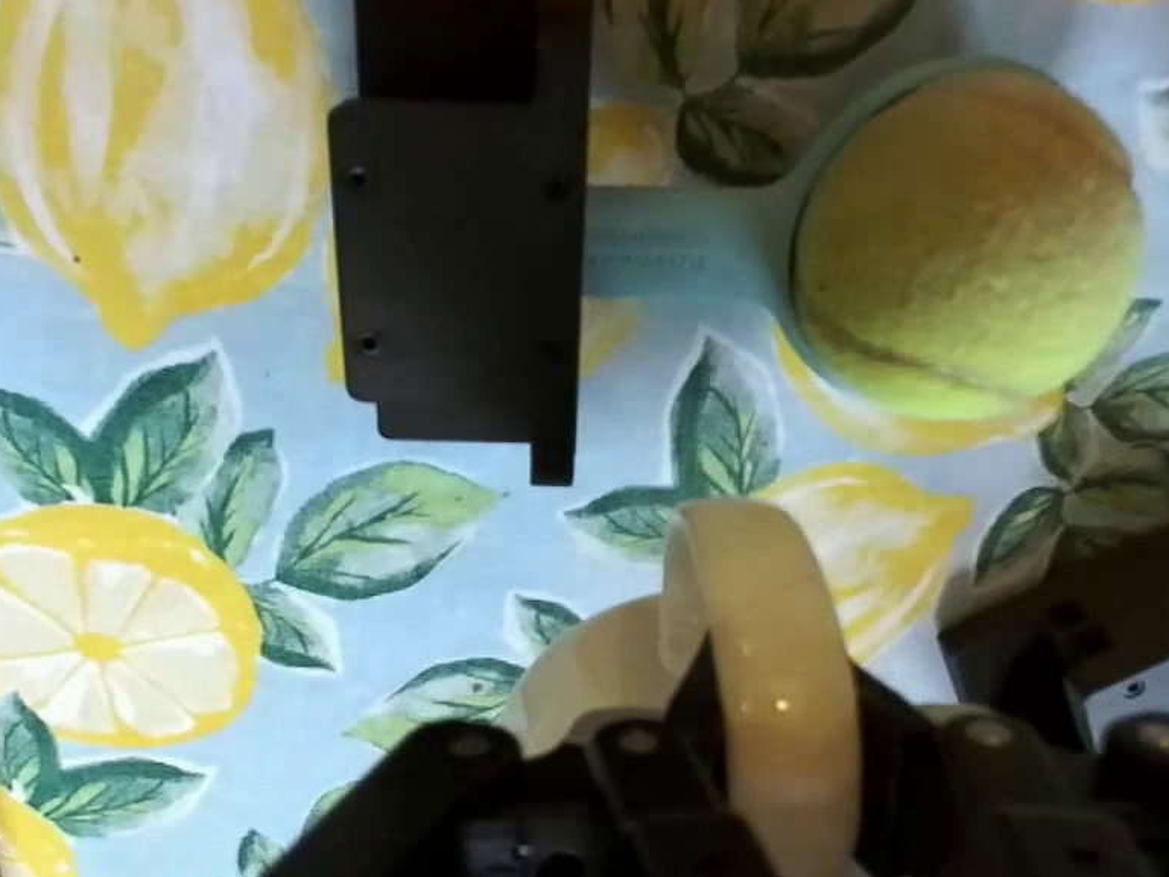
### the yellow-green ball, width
A grasp on the yellow-green ball requires a jaw opening of about 2.5 inches.

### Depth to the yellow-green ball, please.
Seen from the camera, the yellow-green ball lies at a depth of 7.8 inches.

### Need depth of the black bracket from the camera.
The camera is separated from the black bracket by 8.2 inches.

